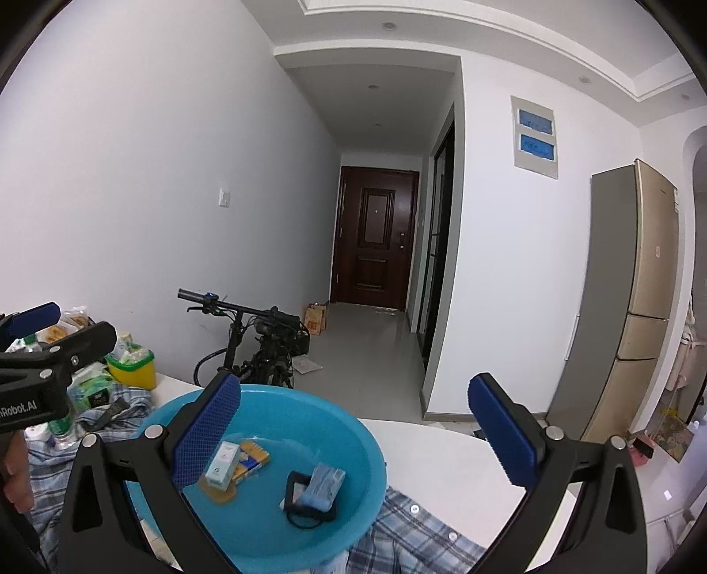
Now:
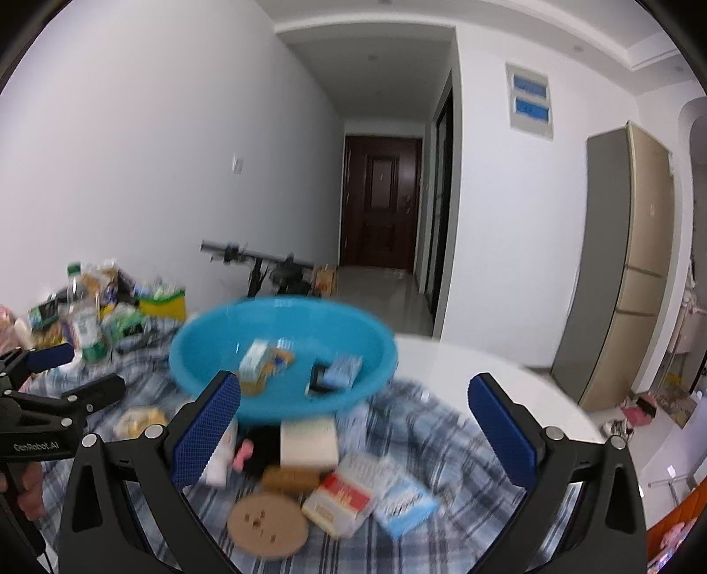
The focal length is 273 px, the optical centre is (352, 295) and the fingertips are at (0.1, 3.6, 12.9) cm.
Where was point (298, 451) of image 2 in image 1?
out of view
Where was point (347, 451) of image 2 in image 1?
out of view
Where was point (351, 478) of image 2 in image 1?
out of view
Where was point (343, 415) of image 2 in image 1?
[319, 568]
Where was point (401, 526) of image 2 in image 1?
out of view
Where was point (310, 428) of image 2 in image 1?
out of view
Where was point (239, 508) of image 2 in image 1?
out of view
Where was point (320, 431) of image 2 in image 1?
out of view
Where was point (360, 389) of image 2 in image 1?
[340, 540]
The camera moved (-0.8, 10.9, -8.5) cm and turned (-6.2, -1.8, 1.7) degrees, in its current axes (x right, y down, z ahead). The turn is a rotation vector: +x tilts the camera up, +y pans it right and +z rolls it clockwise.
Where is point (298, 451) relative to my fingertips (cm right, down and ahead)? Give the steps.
Match in image 1: out of view, so can't triangulate
Depth by eye: about 23.2 cm
Right of the camera: about -5.3 cm
Down from the camera: about 15.4 cm
Offset = (right, down, depth) - fingertips = (-5.3, 15.4, 23.2) - (0.1, 3.6, 12.9) = (-5.4, 11.8, 10.3) cm
Between the fingers? no
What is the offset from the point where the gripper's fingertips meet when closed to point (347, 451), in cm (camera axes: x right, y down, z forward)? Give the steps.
Match in image 1: out of view, so can't triangulate
Depth by eye: about 25.0 cm
Right of the camera: about -0.4 cm
Down from the camera: about 16.3 cm
Offset = (right, down, depth) - fingertips = (-0.4, 16.3, 25.0) - (0.1, 3.6, 12.9) = (-0.5, 12.7, 12.1) cm
Between the fingers? no
